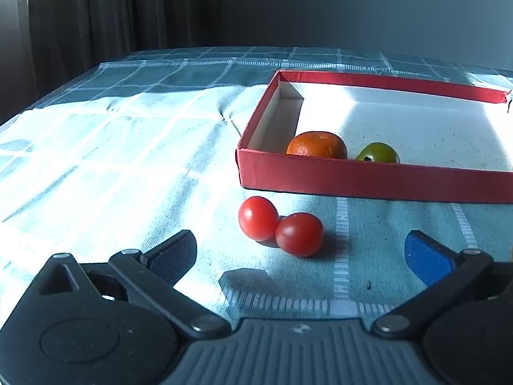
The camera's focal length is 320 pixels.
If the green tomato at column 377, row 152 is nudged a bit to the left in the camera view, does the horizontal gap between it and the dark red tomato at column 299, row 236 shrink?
yes
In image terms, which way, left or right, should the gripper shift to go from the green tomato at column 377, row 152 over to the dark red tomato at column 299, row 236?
left
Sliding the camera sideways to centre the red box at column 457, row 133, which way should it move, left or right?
right
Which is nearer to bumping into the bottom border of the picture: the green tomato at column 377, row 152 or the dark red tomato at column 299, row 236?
the dark red tomato
